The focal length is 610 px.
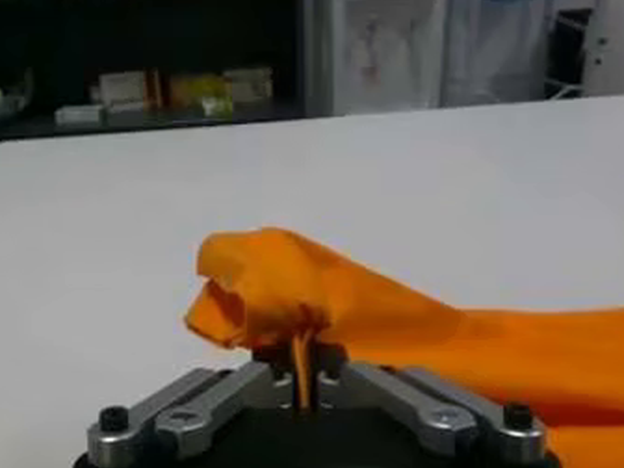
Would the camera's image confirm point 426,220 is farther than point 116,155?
No

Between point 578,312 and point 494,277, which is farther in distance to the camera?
point 494,277

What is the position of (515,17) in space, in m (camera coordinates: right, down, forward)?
(0.630, -0.674, 1.937)

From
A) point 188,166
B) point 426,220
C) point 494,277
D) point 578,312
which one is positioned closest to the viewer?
point 578,312

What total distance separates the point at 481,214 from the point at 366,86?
48.19 inches

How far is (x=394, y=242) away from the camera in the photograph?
430 mm

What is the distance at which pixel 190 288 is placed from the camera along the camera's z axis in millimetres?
383

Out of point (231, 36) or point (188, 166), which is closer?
point (188, 166)

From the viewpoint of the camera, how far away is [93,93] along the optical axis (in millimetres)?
1762

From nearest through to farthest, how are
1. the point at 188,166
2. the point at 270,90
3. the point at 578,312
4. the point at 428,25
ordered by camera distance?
the point at 578,312 → the point at 188,166 → the point at 428,25 → the point at 270,90

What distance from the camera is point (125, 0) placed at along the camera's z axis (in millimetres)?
1748

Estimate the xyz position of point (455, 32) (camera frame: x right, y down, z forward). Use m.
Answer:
(0.435, -0.614, 1.884)

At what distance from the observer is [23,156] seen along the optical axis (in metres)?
0.59

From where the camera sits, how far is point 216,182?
52.0 cm

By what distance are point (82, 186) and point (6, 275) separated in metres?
0.14

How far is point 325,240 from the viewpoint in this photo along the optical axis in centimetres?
43.4

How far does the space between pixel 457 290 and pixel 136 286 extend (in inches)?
7.85

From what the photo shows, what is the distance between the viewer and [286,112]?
1731 millimetres

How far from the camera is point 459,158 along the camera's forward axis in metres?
0.56

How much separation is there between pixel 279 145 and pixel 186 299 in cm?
26.0

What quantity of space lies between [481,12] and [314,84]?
584 mm

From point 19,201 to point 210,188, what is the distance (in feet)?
0.54

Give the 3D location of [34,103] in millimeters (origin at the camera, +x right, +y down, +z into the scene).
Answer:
(-874, -410, 1845)
